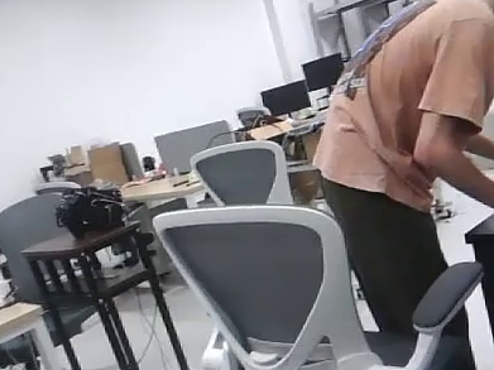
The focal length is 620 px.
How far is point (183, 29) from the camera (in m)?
5.346
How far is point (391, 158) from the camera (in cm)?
148.7
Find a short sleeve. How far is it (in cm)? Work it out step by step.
Pixel: (466, 68)
Edge pixels: (452, 116), (480, 20)
Apparent size = √((480 - 452)² + (116 - 20)²) = 100 px
Actual size ≈ 20.3 cm
Depth = focal length · actual size / apparent size = 620 · 20.3 / 100 = 125.9 cm
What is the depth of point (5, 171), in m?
4.361
